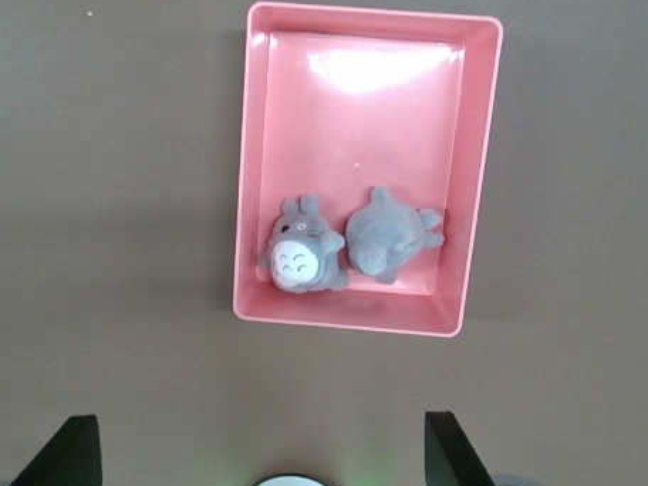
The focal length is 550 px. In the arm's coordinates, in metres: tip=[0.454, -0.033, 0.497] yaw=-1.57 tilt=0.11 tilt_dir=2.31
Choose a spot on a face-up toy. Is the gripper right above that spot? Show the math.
Face-up toy: pixel (301, 256)
Going straight down, the gripper lands at: (321, 192)
Gap right in the image ≈ -0.018 m
Gap up in the image ≈ -0.060 m
Image right, in the arm's axes = (cos(yaw), sin(yaw)) = (cos(-1.57), sin(-1.57)) = (0.001, -1.000)
Image up, in the arm's axes = (-sin(yaw), cos(yaw)) = (1.000, 0.001)
Move = gap right * image right + gap up * image up = -0.018 * (0.001, -1.000) + (-0.060) * (1.000, 0.001) = (-0.060, 0.018) m
Goal = tip + move = (0.454, -0.033) + (-0.060, 0.018) = (0.394, -0.015) m
Length of the move = sqrt((-0.060)^2 + 0.018^2) = 0.063 m
Lined up (within 0.02 m)? 0.063 >= 0.02, so no
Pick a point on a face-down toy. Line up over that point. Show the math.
Face-down toy: pixel (391, 235)
Going straight down, the gripper lands at: (321, 192)
Gap right in the image ≈ 0.078 m
Gap up in the image ≈ -0.038 m
Image right, in the arm's axes = (cos(yaw), sin(yaw)) = (cos(-1.57), sin(-1.57)) = (0.001, -1.000)
Image up, in the arm's axes = (-sin(yaw), cos(yaw)) = (1.000, 0.001)
Move = gap right * image right + gap up * image up = 0.078 * (0.001, -1.000) + (-0.038) * (1.000, 0.001) = (-0.038, -0.078) m
Goal = tip + move = (0.454, -0.033) + (-0.038, -0.078) = (0.416, -0.111) m
Length of the move = sqrt((-0.038)^2 + (-0.078)^2) = 0.087 m
Lined up to begin with (within 0.02 m)? 0.087 >= 0.02, so no
